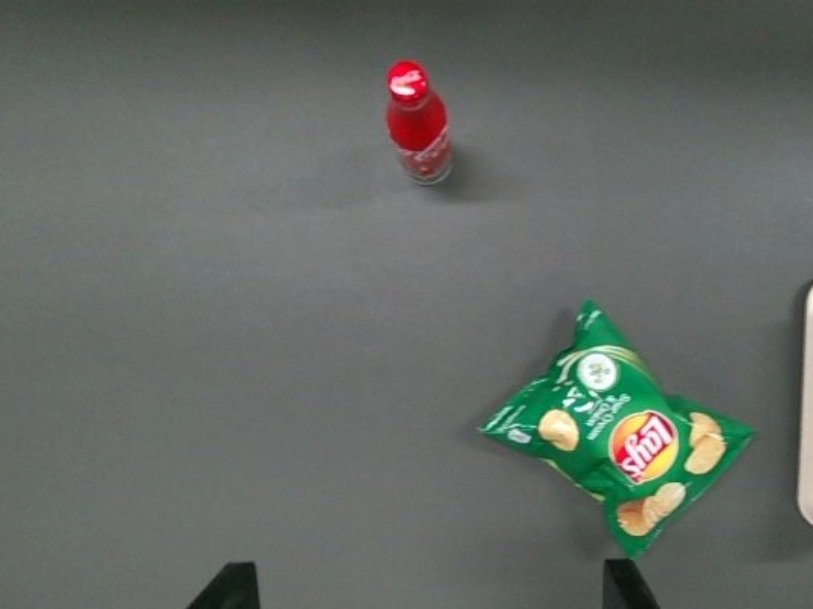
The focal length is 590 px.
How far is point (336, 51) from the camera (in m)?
0.590
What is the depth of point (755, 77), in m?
0.593
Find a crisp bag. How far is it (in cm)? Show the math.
Pixel: (645, 449)
Edges: (546, 373), (697, 497)
Apparent size = √((697 - 546)² + (497 - 373)²) = 195 px
Real size ≈ 18.5 cm
Distance from the camera = focal length × real size / apparent size = 590 × 18.5 / 195 = 56.0 cm
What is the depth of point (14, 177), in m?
0.595
